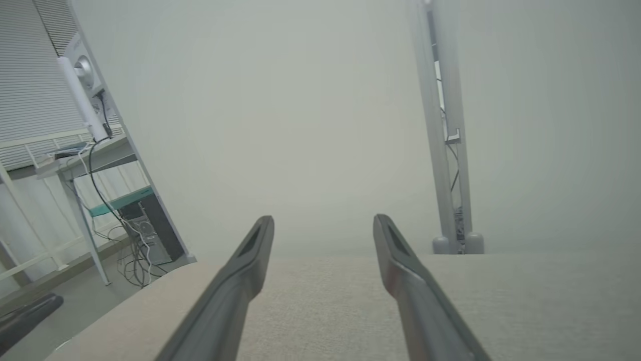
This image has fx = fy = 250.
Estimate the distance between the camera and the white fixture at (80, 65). 1001 mm.
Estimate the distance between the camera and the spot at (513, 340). 215 mm.
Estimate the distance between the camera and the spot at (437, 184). 594 mm.
